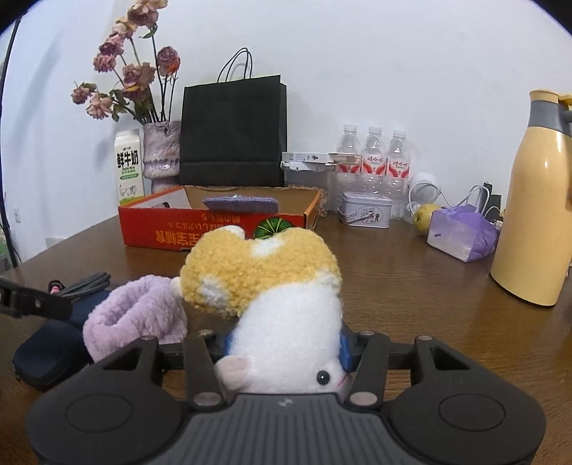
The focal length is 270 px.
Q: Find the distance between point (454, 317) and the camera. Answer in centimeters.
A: 24.8 cm
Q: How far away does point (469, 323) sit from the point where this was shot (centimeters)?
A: 23.6 cm
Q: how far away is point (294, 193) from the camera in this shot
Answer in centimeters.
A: 55.0 cm
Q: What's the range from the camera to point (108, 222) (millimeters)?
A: 568 mm
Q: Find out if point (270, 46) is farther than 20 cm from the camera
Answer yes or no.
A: yes
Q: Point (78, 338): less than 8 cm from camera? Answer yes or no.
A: no
